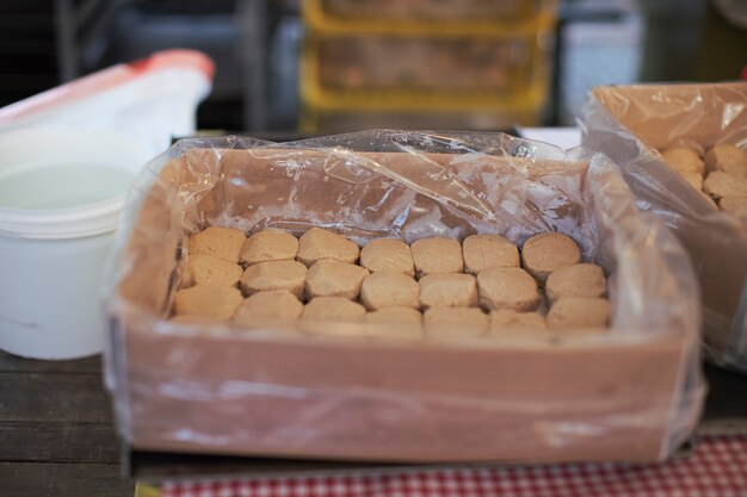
The image puts the yellow plastic crate seen at (425, 72) at a depth of 2238 millimeters.
The image puts the golden brown biscuit seen at (269, 308) at a depth of 945 millimeters.
The image puts the biscuit seen at (208, 300) at a depth of 950 millimeters.
